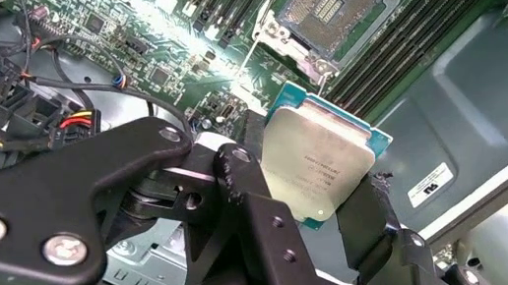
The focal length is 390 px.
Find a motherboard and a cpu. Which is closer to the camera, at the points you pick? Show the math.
Motherboard: at (137, 59), depth ≈ 30.3 cm
Cpu: at (318, 160), depth ≈ 14.4 cm
Depths: 14.4 < 30.3
Closer to the camera: cpu
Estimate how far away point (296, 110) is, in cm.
13.4
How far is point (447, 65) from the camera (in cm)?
29.3
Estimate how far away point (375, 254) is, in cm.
12.6
